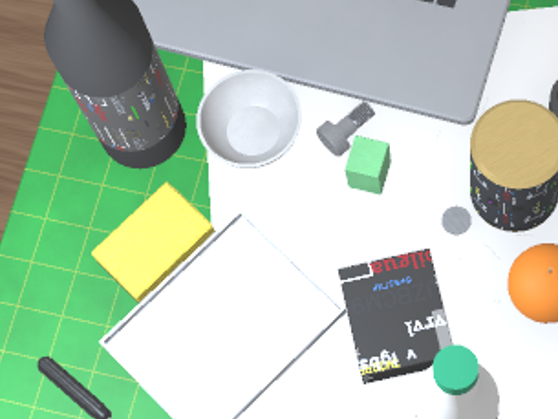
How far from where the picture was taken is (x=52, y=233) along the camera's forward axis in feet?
4.343

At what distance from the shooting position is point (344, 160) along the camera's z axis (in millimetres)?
1315

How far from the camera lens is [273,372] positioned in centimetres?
125.6

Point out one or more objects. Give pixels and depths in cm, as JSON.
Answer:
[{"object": "screwdriver", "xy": [81, 396], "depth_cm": 125.8}]

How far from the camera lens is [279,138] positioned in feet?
4.343

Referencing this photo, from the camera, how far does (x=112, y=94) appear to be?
1191 mm

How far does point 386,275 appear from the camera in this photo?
4.094ft

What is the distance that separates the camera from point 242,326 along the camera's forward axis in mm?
1272

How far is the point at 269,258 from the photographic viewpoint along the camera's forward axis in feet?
4.230
